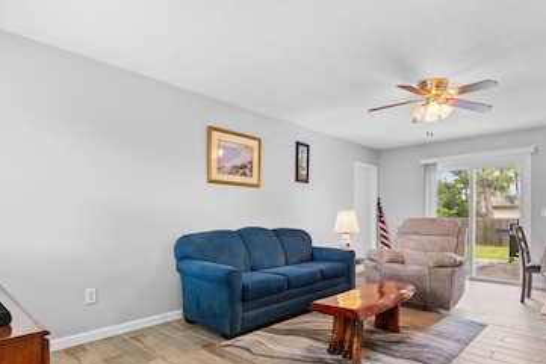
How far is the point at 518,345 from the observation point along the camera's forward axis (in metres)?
2.68

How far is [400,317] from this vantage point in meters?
3.31

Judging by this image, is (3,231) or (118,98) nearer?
(3,231)

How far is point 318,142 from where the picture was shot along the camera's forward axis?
552cm

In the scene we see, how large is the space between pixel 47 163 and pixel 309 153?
134 inches

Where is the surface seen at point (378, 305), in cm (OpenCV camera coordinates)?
(79, 92, 246)

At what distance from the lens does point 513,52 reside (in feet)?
9.18

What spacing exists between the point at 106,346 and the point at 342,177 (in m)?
4.34

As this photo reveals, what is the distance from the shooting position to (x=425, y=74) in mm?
3256

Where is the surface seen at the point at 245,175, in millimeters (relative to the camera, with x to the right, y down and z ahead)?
(-322, -48, 4317)

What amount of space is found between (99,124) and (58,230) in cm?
95

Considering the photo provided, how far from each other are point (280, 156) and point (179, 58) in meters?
2.08

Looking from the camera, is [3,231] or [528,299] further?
[528,299]

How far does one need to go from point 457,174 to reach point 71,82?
225 inches

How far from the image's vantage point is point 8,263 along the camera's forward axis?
8.49 feet

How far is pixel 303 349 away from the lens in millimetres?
2622

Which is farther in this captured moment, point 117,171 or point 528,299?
point 528,299

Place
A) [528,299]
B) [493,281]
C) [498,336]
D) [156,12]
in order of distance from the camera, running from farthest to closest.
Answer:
[493,281], [528,299], [498,336], [156,12]

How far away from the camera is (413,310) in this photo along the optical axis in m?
3.69

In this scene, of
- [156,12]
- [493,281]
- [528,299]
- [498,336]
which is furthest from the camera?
[493,281]

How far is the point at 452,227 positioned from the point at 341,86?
88.1 inches

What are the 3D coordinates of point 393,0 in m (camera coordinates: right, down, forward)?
(0.75, -1.10, 2.22)

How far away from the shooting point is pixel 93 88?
3126 millimetres
